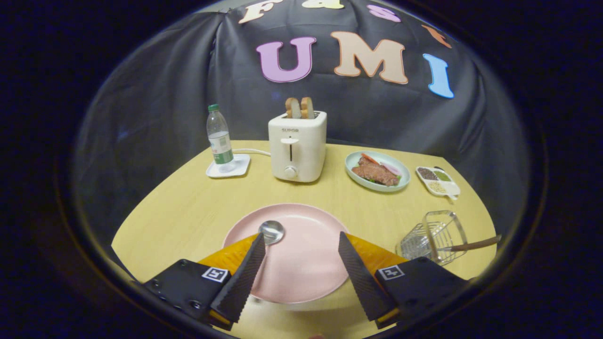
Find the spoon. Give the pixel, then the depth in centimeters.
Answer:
(271,234), 23.9 centimeters

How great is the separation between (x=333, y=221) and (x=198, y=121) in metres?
0.873

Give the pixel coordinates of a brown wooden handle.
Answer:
(473,244)

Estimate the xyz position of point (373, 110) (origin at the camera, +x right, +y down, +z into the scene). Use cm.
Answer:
(29.9, -32.6, 57.6)

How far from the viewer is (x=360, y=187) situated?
1.244 feet

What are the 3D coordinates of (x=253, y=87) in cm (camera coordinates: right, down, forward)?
(-25.5, -49.7, 60.9)

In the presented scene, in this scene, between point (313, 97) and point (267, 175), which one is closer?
point (267, 175)

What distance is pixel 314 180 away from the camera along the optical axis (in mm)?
385

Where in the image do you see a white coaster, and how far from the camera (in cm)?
[229, 167], 43.5 cm

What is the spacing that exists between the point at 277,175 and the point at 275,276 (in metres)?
0.276

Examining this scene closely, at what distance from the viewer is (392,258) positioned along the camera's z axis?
0.274ft

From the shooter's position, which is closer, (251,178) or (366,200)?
(366,200)

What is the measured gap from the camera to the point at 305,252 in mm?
221

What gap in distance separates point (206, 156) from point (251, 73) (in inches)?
19.92

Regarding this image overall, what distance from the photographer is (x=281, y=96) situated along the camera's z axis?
2.035 feet

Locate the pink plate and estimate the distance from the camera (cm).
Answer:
[301,273], 18.6 cm

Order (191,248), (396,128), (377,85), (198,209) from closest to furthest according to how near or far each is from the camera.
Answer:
(191,248), (198,209), (377,85), (396,128)

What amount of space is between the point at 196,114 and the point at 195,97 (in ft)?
0.384

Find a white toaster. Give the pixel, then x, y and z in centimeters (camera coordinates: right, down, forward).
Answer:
[297, 148], at (-1.8, -6.8, 33.2)

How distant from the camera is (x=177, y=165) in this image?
0.671 metres

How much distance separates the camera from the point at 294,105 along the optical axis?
36.4 cm

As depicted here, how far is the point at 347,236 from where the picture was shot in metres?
0.132

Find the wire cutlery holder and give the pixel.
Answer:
[435,238]
